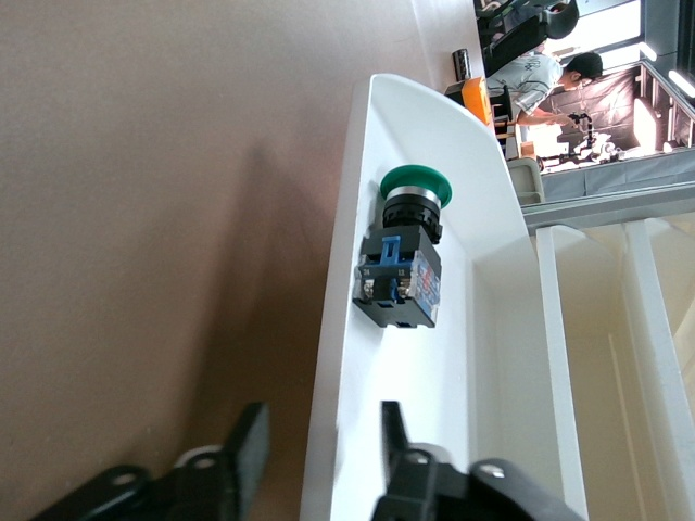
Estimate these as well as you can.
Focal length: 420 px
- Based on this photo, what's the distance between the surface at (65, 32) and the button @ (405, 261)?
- 16.4cm
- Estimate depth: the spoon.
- I don't see any spoon in this image.
